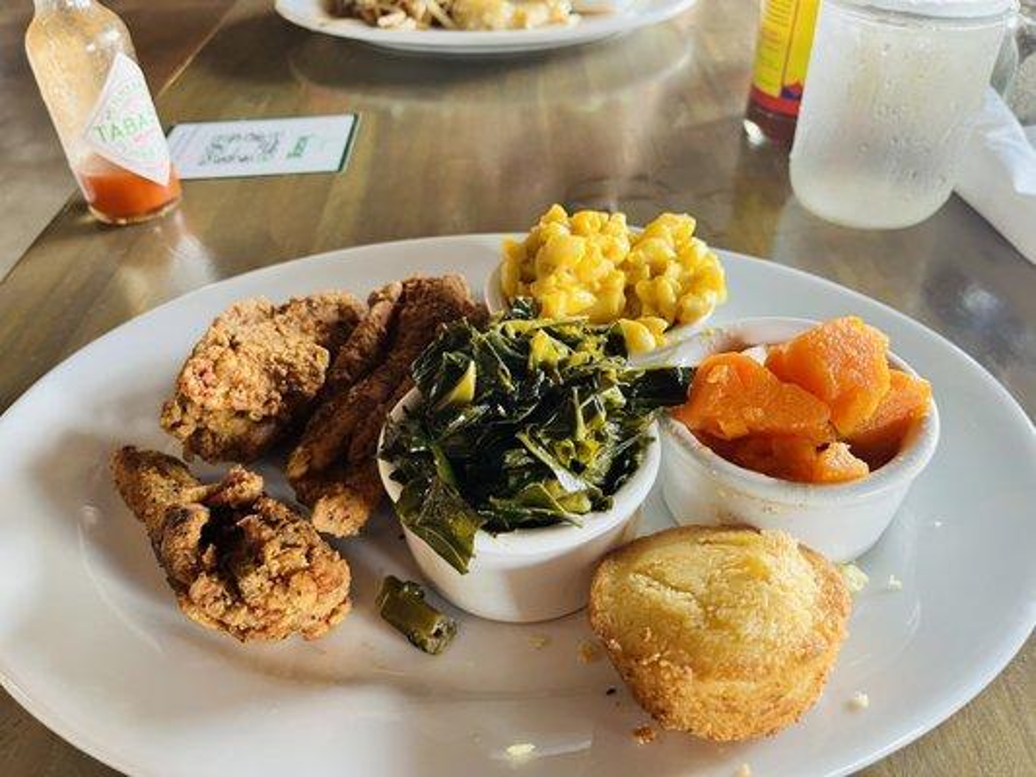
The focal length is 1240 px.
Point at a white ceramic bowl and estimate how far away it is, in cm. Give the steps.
Position in the image: (782, 498)
Endpoints: (661, 424), (898, 507)
Apparent size = sqrt((898 - 661)^2 + (507 - 424)^2) = 251 px
Real size ≈ 7.4 cm
Depth = focal length * real size / apparent size = 1240 * 7.4 / 251 = 36.6 cm
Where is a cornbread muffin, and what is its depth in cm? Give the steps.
Position in the image: (720, 628)
Endpoints: (589, 605), (838, 647)
Apparent size = sqrt((838 - 589)^2 + (647 - 605)^2) = 253 px
Real size ≈ 6.7 cm
Depth = focal length * real size / apparent size = 1240 * 6.7 / 253 = 32.8 cm
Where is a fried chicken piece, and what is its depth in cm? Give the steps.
Position in the image: (370, 399)
Endpoints: (313, 523), (428, 278)
Apparent size = sqrt((428 - 313)^2 + (523 - 278)^2) = 271 px
Real size ≈ 9.1 cm
Depth = focal length * real size / apparent size = 1240 * 9.1 / 271 = 41.6 cm
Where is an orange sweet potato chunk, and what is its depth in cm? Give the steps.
Position in the image: (751, 403)
Endpoints: (690, 389), (828, 418)
Apparent size = sqrt((828 - 690)^2 + (418 - 389)^2) = 141 px
Real size ≈ 4.2 cm
Depth = focal length * real size / apparent size = 1240 * 4.2 / 141 = 36.9 cm
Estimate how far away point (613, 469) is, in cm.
37.4
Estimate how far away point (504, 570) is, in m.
0.356
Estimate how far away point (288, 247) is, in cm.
55.0
